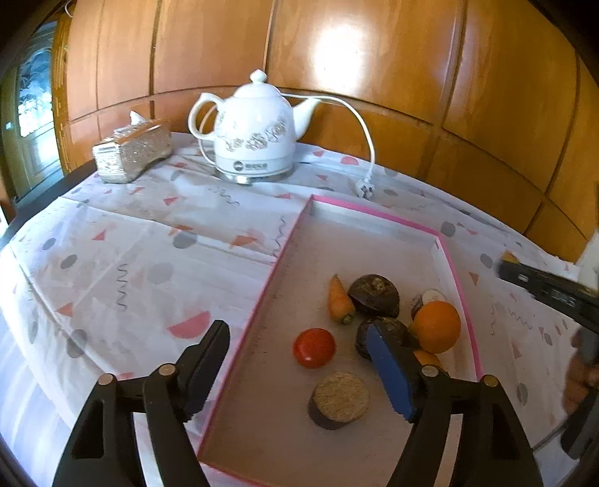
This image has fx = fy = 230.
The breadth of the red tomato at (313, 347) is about 0.029 m.
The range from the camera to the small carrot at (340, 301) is 0.179 m.
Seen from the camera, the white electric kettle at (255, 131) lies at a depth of 0.305 m.
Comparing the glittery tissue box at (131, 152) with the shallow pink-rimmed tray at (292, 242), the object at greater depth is the glittery tissue box.
